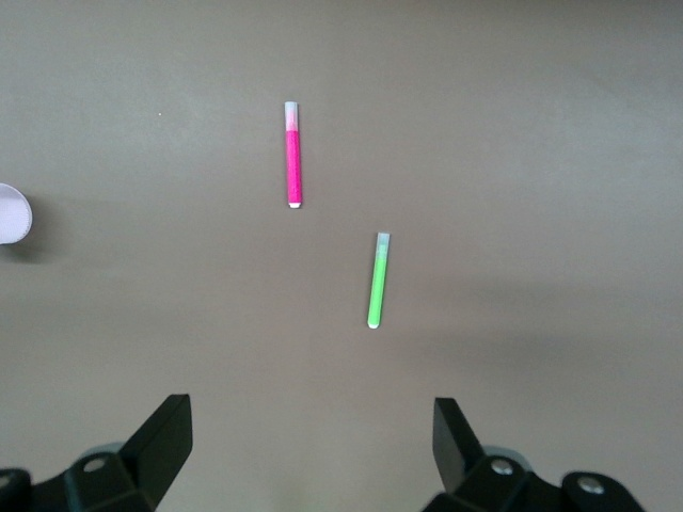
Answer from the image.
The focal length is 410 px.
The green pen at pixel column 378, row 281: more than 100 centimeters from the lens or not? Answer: Nope
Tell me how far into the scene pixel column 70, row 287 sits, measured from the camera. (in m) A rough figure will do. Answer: Its depth is about 0.58 meters.
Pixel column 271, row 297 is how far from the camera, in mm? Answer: It's 575 millimeters away.
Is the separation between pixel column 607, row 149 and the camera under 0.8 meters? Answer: Yep
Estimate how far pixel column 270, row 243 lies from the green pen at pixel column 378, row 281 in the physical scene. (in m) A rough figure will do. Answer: Close to 0.15 meters.
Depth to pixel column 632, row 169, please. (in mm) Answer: Looks like 538 millimeters.
